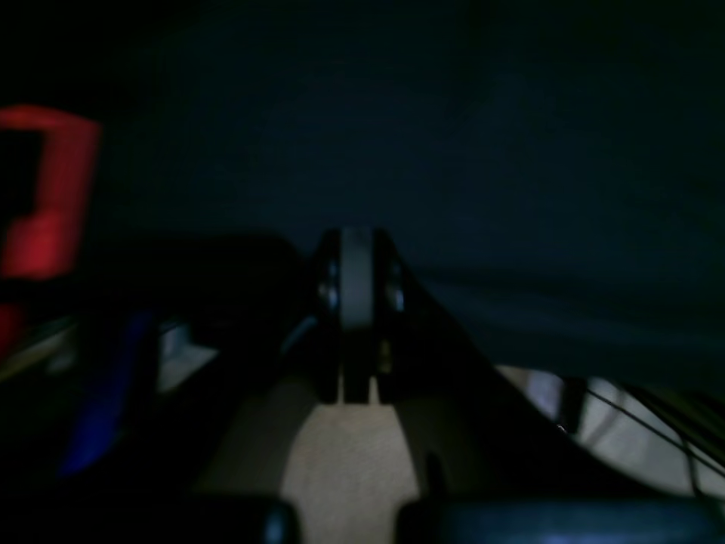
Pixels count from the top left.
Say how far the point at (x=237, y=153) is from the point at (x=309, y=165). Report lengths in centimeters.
About 2.5 cm apart.

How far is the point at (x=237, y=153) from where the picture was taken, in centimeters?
The point at (x=237, y=153) sits about 13.9 cm away.

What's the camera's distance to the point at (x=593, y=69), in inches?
Estimated at 4.9 in.

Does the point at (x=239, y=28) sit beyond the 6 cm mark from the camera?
Yep

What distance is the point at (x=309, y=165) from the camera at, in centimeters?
The depth is 13.7 cm.

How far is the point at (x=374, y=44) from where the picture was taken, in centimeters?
Depth: 13.0 cm.

